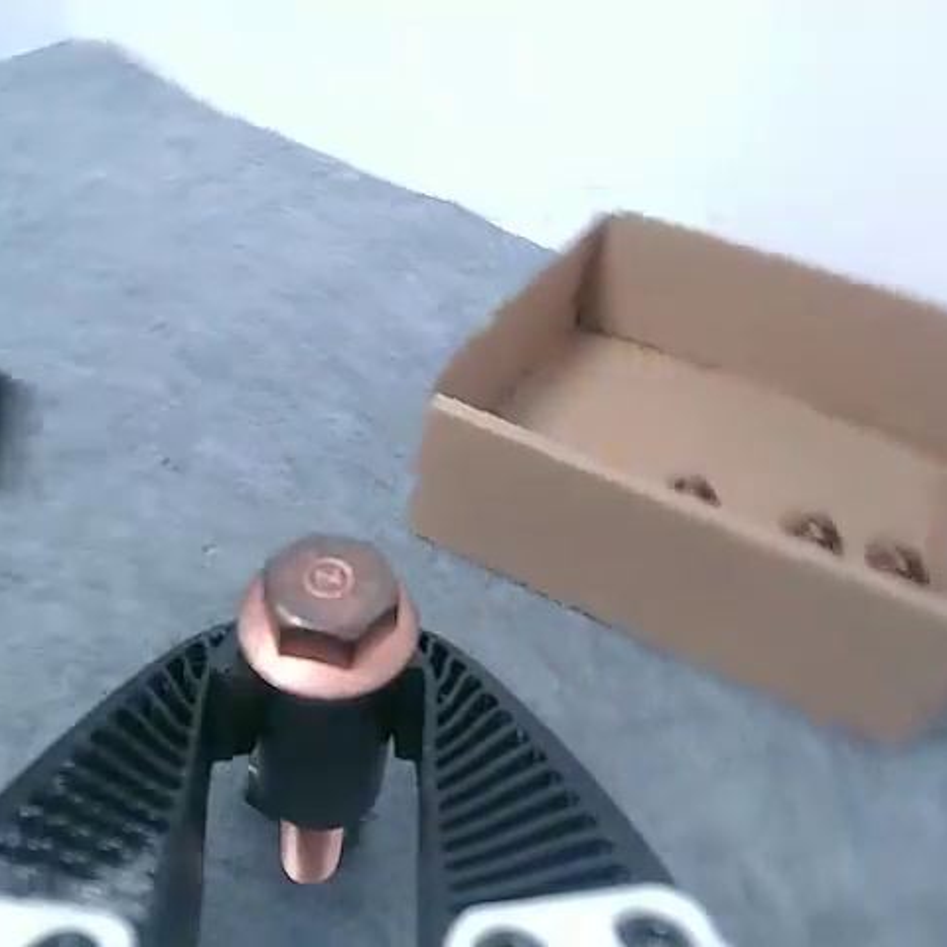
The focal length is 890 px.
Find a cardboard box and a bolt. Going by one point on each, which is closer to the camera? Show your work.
Cardboard box: pixel (671, 360), depth ≈ 44.3 cm
Bolt: pixel (330, 586), depth ≈ 11.2 cm
Depths: 11.2 < 44.3
Closer: bolt
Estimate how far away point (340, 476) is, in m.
0.369
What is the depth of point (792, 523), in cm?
36.8
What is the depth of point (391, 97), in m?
0.564
